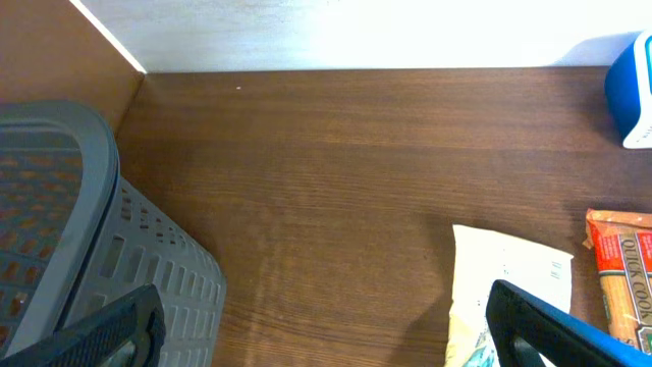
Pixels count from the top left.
The lateral shift required before the jaws line up with the grey basket at pixel column 93, row 245 is 120 mm to the left.
In the pointing direction, the distance still to close between the jaws and the grey basket at pixel column 93, row 245 is 67 mm.
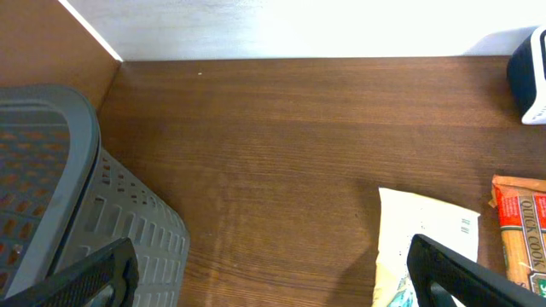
The lateral shift required before the jaws line up with the grey basket at pixel column 69, row 196 is 127 mm to the left.
In the pointing direction, the distance still to close between the jaws and the grey basket at pixel column 69, row 196 is 71 mm.
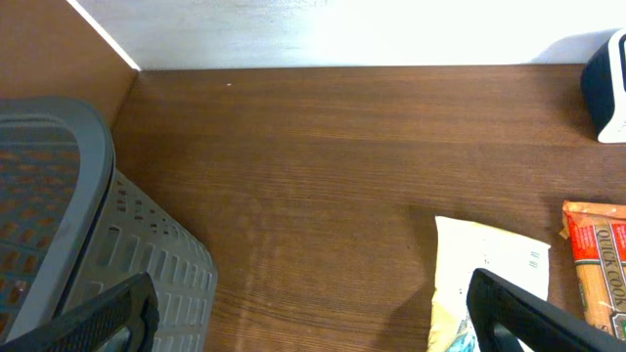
The lateral shift required before the jaws line up with the pale snack bag at pixel column 472, row 248 is 177 mm to the right.
In the pointing direction, the distance still to close between the jaws and the grey basket at pixel column 79, row 225 is 65 mm.
